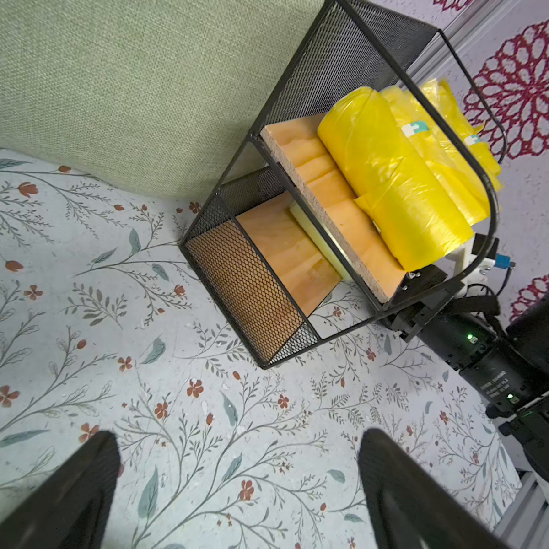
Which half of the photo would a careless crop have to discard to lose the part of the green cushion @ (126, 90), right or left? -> left
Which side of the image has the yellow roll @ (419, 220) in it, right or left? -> right
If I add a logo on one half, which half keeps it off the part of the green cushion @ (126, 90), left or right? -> right
